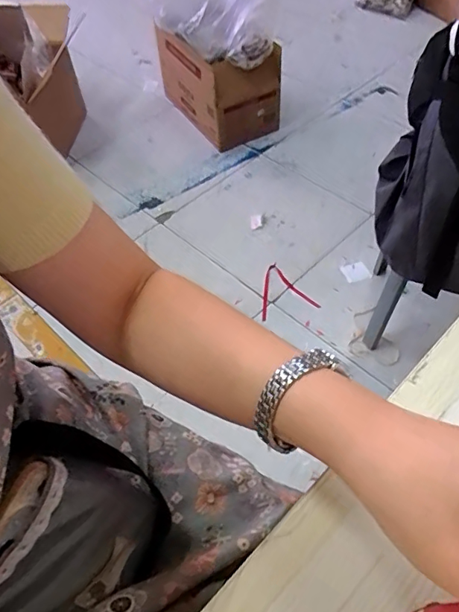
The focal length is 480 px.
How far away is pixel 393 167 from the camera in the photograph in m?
0.885

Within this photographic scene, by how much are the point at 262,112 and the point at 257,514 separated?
1436 millimetres

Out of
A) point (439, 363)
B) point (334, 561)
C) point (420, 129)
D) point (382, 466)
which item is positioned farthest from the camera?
point (420, 129)

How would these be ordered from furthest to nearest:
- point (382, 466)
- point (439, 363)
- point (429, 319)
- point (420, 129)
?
point (429, 319), point (420, 129), point (439, 363), point (382, 466)

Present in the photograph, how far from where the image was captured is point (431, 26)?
6.207ft

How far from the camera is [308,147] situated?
1.689 metres

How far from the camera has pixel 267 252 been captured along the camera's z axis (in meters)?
1.393

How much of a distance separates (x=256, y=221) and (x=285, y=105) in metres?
0.641

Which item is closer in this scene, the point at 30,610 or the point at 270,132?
the point at 30,610

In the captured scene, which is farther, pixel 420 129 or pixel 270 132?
pixel 270 132

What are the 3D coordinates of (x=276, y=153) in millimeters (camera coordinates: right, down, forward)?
(158, -518, 1647)

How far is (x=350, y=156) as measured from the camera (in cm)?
163.7

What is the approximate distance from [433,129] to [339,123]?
1071 millimetres

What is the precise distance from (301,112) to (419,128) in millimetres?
1109

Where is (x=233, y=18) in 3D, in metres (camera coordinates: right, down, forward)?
(0.012, -0.865, 1.460)

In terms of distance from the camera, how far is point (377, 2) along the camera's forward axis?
210.3cm

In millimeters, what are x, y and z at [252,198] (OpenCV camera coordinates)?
(69, -329, 1482)

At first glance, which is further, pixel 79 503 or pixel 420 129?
pixel 420 129

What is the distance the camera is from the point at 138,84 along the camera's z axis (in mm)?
1941

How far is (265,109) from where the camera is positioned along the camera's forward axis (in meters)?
1.612

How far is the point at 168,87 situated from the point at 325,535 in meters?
1.833

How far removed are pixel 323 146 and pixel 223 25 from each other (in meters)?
0.501

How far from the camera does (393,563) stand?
26.2 centimetres
